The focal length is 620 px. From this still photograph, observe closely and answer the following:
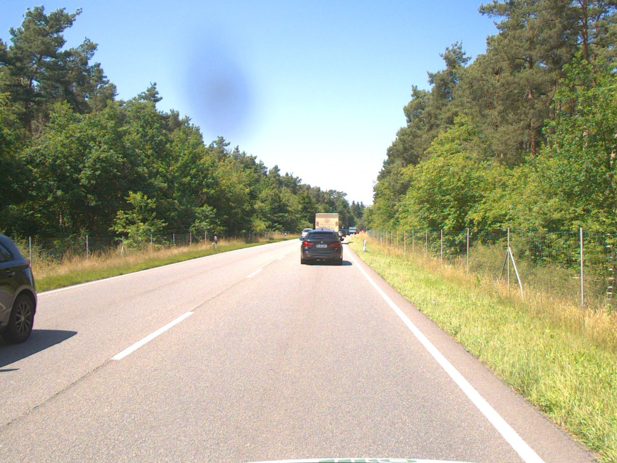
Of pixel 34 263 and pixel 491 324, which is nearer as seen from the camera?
pixel 34 263

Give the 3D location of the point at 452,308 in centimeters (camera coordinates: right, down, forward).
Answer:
(258, 131, 1109)

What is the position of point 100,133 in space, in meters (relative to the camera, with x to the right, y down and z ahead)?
(-14.38, -6.47, 43.66)

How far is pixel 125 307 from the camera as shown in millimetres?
12077

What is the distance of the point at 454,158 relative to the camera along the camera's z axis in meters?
43.1

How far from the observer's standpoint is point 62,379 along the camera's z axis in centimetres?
640

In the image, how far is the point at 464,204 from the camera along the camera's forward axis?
37.5 m

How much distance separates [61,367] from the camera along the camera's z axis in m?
6.91

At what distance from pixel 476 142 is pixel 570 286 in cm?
2804

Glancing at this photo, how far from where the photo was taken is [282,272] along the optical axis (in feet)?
72.6

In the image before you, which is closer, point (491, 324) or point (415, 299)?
point (491, 324)

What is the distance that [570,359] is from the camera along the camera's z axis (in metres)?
7.02

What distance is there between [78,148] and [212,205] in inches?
813

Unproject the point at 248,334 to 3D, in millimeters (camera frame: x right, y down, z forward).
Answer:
(-879, 1434, 9167)

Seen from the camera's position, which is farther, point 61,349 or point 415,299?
point 415,299

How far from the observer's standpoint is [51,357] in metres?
7.51

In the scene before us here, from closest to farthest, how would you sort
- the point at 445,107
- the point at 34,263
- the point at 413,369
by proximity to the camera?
the point at 413,369
the point at 34,263
the point at 445,107

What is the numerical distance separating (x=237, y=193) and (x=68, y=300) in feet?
186

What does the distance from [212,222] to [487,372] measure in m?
56.8

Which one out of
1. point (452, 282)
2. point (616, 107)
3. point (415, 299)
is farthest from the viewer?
point (616, 107)

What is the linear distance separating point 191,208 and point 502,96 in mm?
28514

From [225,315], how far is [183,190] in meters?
51.6

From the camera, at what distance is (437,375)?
660 cm
